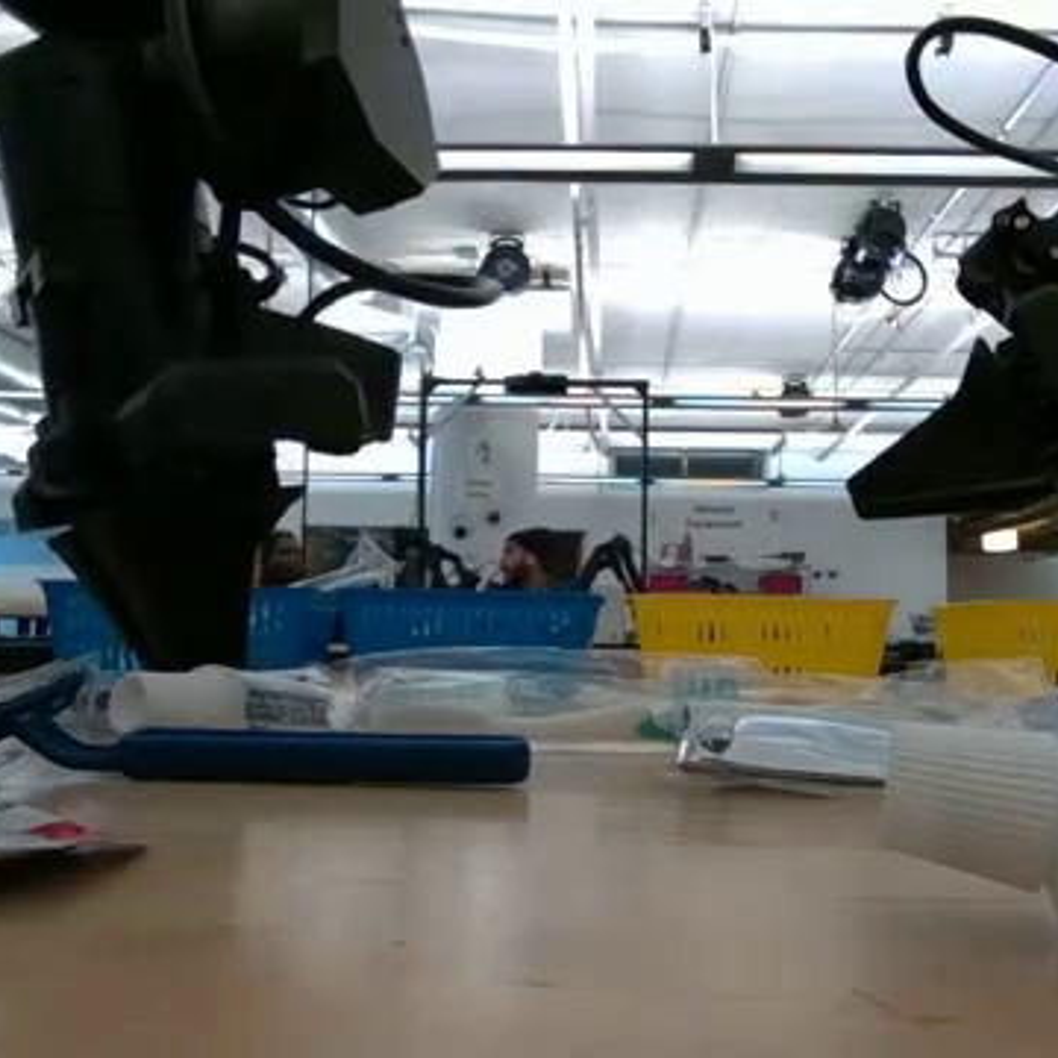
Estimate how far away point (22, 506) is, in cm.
33.4
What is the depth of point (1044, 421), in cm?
35.5
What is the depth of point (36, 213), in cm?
27.9
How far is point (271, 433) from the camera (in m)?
0.235
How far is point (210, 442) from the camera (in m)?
0.226
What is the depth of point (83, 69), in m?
0.278
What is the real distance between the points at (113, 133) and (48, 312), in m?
0.056
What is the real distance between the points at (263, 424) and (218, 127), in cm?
9.5
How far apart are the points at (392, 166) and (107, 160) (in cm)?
8.3
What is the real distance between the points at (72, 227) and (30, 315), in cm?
3.1
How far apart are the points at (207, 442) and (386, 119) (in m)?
0.110
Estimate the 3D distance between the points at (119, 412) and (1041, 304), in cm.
28.7
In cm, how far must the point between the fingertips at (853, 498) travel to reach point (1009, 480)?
7.6
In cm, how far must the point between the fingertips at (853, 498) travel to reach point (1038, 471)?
8.9
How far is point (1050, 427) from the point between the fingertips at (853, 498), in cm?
9.5
